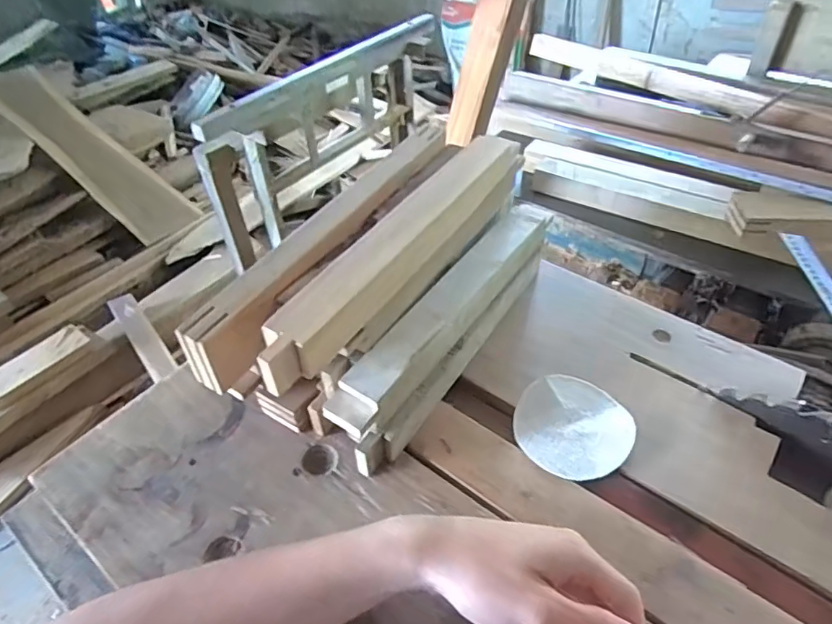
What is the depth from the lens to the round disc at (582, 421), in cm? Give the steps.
Edge pixels: (517, 402), (628, 457)
Real size across the view ~ 10.1 cm
Size in the image = sqrt((628 - 517)**2 + (457 - 402)**2) = 124 px
Focal length ~ 550 px
Distance from the camera = focal length * real size / size in the image = 550 * 10.1 / 124 = 44.8 cm
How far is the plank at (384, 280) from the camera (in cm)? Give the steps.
Edge pixels: (262, 378), (519, 154)
Real size across the view ~ 27.1 cm
Size in the image = sqrt((519 - 262)**2 + (378 - 154)**2) = 341 px
Distance from the camera = focal length * real size / size in the image = 550 * 27.1 / 341 = 43.7 cm
